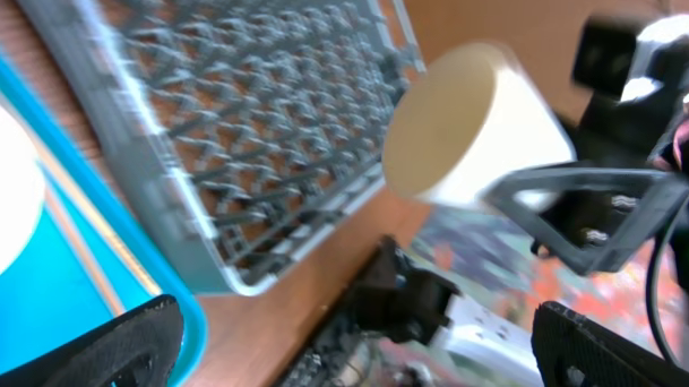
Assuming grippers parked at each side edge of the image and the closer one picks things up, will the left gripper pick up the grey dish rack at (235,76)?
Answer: yes
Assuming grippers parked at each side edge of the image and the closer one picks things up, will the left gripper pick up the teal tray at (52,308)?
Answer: yes
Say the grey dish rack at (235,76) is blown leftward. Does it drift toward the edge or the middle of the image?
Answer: the edge
